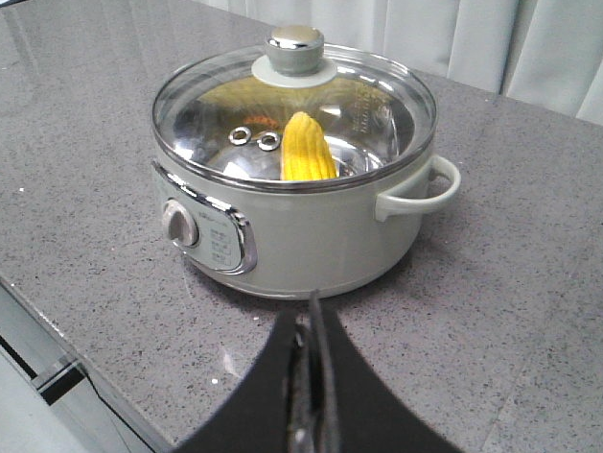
[request] farther from camera: the point at (406, 57) or the point at (405, 299)? Answer in a sentence.
[reply] The point at (406, 57) is further away.
[request] closer one? the point at (15, 105) / the point at (458, 265)
Tell me briefly.
[reply] The point at (458, 265), by the look of it.
[request] Can you tell if the point at (336, 185) is closer to the camera than the point at (59, 36)? Return a boolean.
[reply] true
